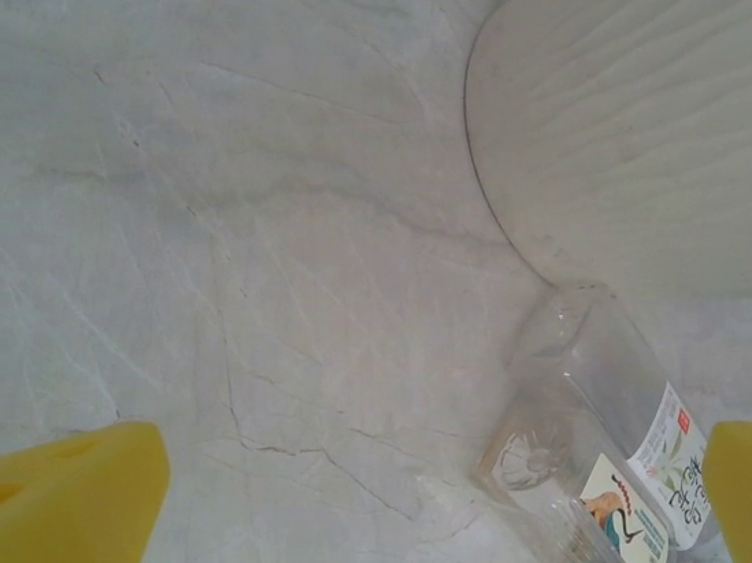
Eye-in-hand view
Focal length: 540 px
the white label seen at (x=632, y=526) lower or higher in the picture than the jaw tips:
lower
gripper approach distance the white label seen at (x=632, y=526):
10.4 centimeters
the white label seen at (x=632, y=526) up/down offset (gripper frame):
down: 16.2 centimeters
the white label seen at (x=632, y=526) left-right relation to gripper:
right
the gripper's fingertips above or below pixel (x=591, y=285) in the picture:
below
